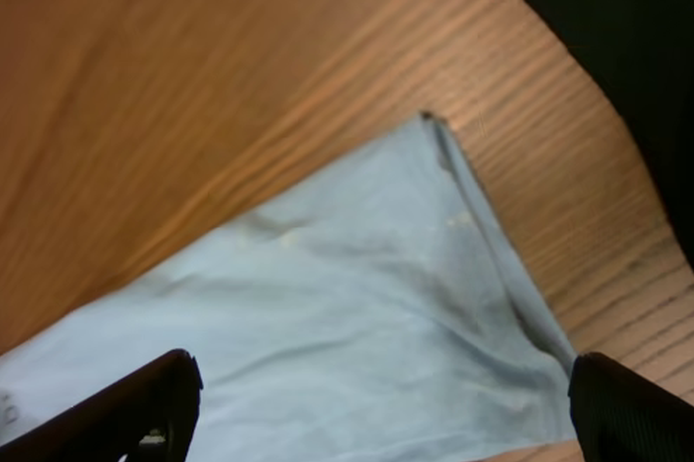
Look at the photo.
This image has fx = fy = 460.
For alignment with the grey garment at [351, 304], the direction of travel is left.
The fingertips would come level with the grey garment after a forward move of 0.141 m.
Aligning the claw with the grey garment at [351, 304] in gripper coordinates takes 0.019 m left and 0.086 m down.
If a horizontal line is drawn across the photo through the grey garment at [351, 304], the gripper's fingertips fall below it.
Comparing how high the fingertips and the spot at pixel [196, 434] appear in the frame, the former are higher.
